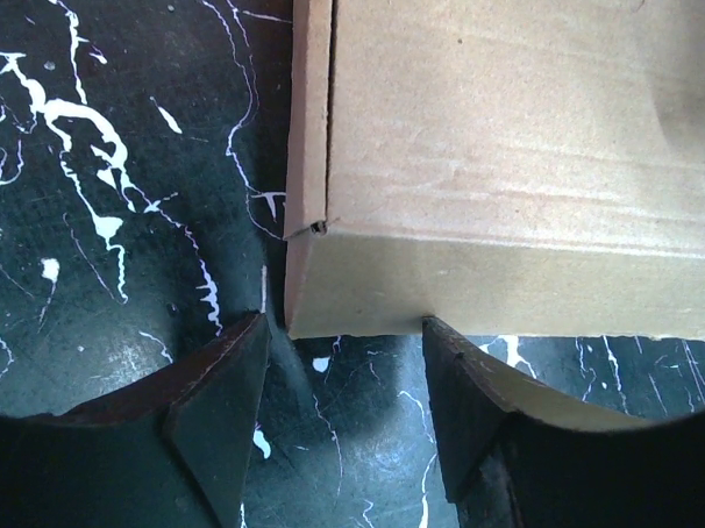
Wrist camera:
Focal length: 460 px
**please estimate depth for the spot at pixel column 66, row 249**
It's about 138 millimeters away.

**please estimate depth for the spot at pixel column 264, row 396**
It's about 153 millimeters away.

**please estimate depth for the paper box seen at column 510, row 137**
It's about 120 millimeters away.

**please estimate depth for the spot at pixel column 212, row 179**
It's about 150 millimeters away.

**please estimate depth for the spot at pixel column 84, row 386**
It's about 139 millimeters away.

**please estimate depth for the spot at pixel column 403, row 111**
It's about 112 millimeters away.

